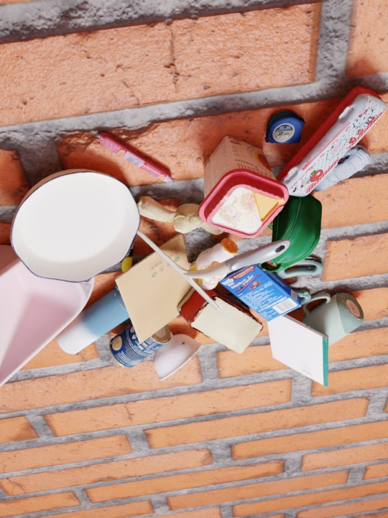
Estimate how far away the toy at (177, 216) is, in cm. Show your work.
Edge pixels: (138, 200), (222, 232)
True size across the view: about 15.1 cm
Size in pixels = sqrt((222 - 138)^2 + (232 - 200)^2) = 90 px
Focal length: about 660 px
Depth = focal length * true size / size in pixels = 660 * 15.1 / 90 = 110.7 cm
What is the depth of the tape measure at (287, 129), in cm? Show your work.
Edge pixels: (266, 124), (304, 124)
True size across the view: about 5.8 cm
Size in pixels = 304 - 266 = 38 px
Depth = focal length * true size / size in pixels = 660 * 5.8 / 38 = 100.7 cm
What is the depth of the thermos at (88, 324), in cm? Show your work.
Edge pixels: (60, 348), (123, 301)
True size across the view: about 15.2 cm
Size in pixels = sqrt((123 - 60)^2 + (348 - 301)^2) = 79 px
Depth = focal length * true size / size in pixels = 660 * 15.2 / 79 = 127.0 cm
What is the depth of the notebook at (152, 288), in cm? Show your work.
Edge pixels: (183, 235), (140, 341)
True size across the view: about 21.3 cm
Size in pixels = sqrt((183 - 140)^2 + (341 - 235)^2) = 114 px
Depth = focal length * true size / size in pixels = 660 * 21.3 / 114 = 123.3 cm
